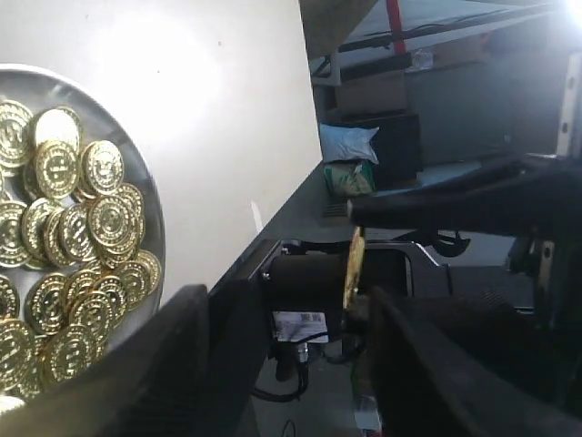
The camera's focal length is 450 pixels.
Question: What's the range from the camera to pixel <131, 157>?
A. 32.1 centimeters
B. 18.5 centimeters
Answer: A. 32.1 centimeters

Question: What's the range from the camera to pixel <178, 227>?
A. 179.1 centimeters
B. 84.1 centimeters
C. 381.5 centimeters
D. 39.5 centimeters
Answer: D. 39.5 centimeters

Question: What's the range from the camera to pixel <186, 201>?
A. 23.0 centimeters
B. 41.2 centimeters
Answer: B. 41.2 centimeters

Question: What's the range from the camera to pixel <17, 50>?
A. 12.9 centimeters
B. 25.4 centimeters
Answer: B. 25.4 centimeters

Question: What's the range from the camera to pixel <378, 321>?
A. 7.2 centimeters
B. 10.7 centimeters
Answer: B. 10.7 centimeters

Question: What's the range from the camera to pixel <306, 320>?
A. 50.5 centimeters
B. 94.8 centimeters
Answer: A. 50.5 centimeters

